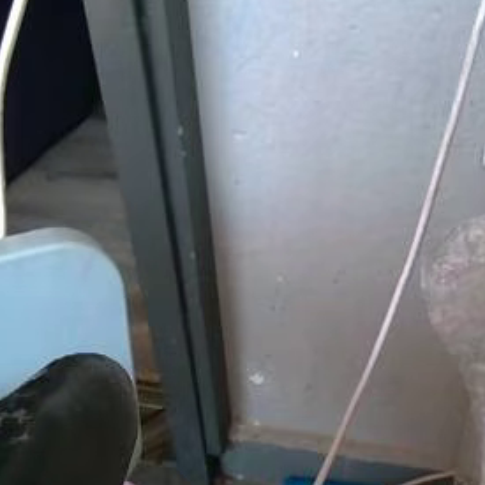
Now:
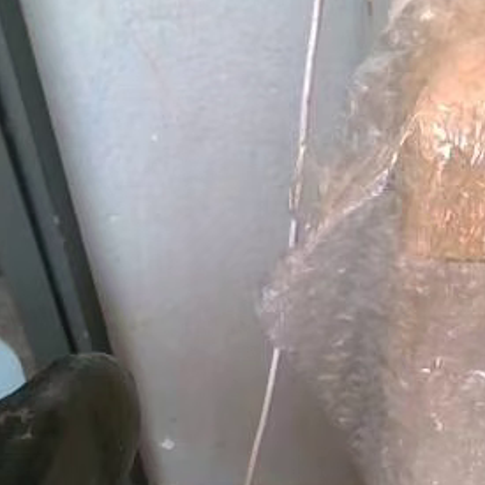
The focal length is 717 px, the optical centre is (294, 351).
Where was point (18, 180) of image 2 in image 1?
[147, 84]
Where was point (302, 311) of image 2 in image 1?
[473, 297]
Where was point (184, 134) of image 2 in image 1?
[327, 55]
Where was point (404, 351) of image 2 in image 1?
out of view
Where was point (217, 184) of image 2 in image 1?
[354, 114]
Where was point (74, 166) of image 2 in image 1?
[207, 76]
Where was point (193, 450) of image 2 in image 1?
[282, 389]
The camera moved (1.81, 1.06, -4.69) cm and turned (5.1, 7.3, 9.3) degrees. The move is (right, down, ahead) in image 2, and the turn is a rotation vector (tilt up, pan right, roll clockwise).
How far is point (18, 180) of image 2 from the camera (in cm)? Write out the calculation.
In image 1: (147, 84)
Lens distortion: small
With the camera's turn undone = (147, 84) rotated by (-5.1, -7.3, -9.3) degrees = (17, 180)
Disparity in x = 17 − 18 = -1 px, too small to triangulate
Depth by eye ≈ 73.9 cm
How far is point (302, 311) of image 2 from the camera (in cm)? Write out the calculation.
In image 1: (473, 297)
Lens distortion: small
With the camera's turn undone = (473, 297) rotated by (-5.1, -7.3, -9.3) degrees = (373, 341)
Disparity in x = 373 − 302 = 71 px
Pixels from centre = 373 − 294 = 79 px
Depth = (focal length × move right − pixels from centre × move ahead) / disparity = (717 × 1.81 − 79 × (-4.69)) / 71 = (1297.77 − (-370.51)) / 71 = 1668.28 / 71 = 23.5 cm
